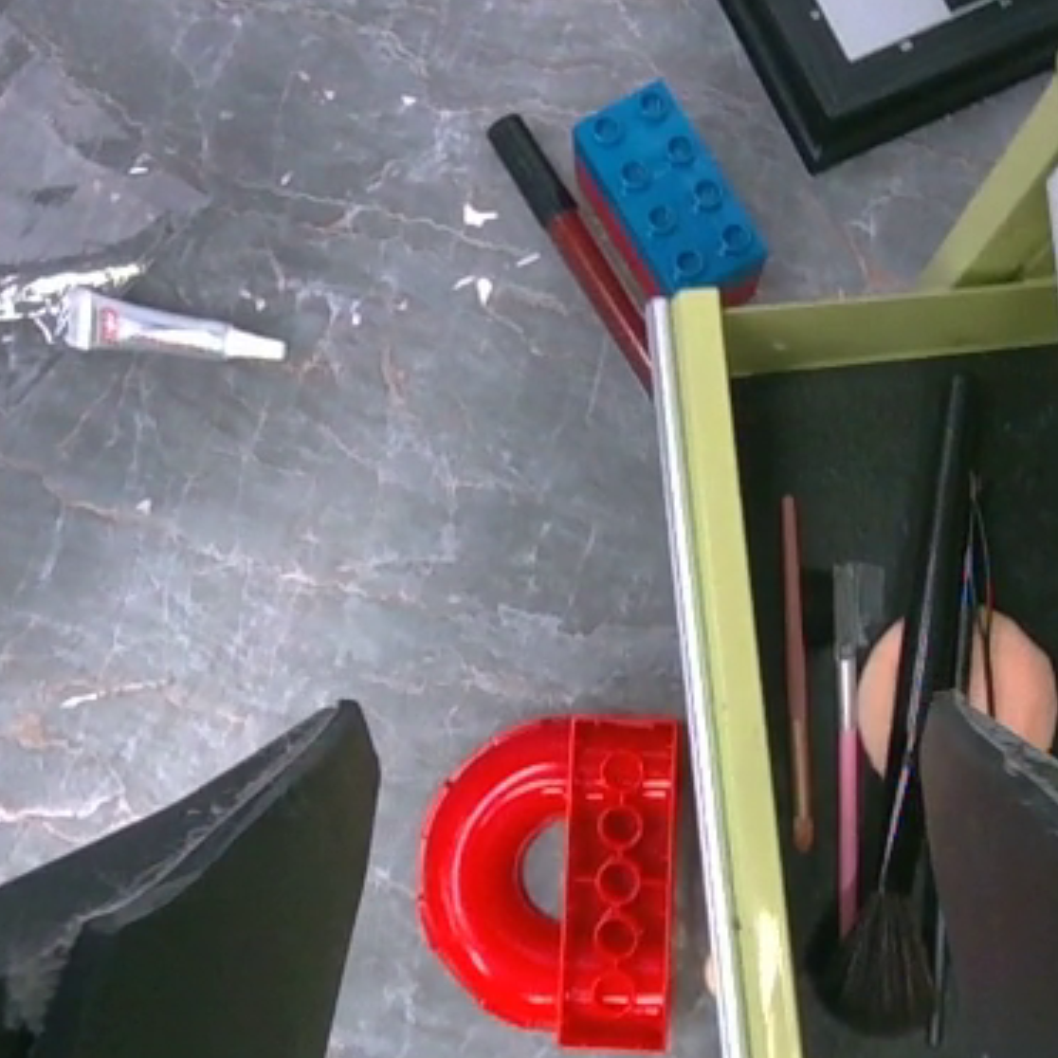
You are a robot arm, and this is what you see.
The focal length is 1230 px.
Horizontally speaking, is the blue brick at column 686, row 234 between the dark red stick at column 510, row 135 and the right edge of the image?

Yes.

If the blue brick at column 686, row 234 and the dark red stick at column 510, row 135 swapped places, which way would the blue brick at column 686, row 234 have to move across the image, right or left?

Left.

